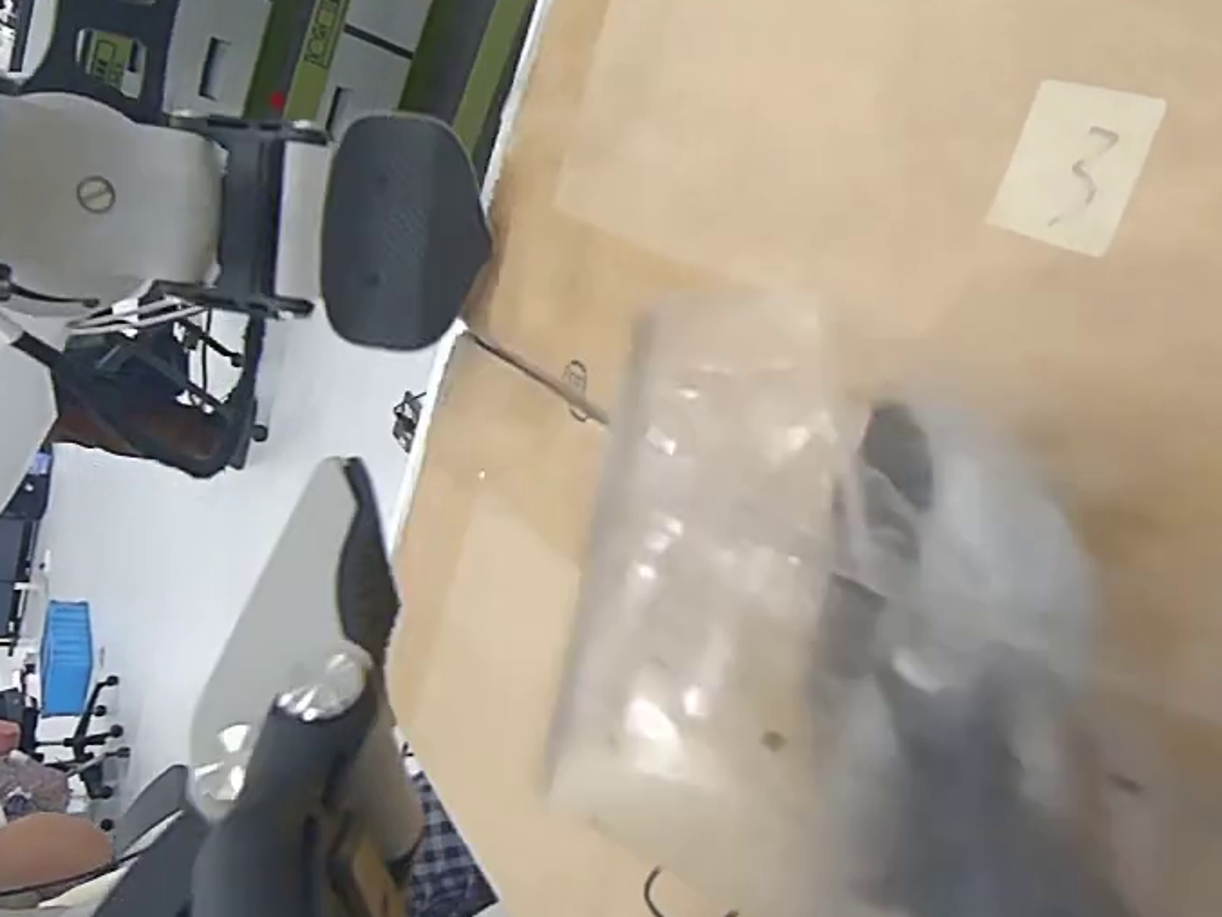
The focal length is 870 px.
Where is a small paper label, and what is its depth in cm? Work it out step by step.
Pixel: (1081, 169)
Edge pixels: (1045, 244), (1104, 87)
Apparent span = √((1104 - 1045)² + (244 - 87)²) = 168 px
Physical span ≈ 2.1 cm
Depth = focal length · physical span / apparent span = 870 · 2.1 / 168 = 10.9 cm
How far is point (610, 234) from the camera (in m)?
0.191
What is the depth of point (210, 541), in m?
3.103
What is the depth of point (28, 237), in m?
0.202
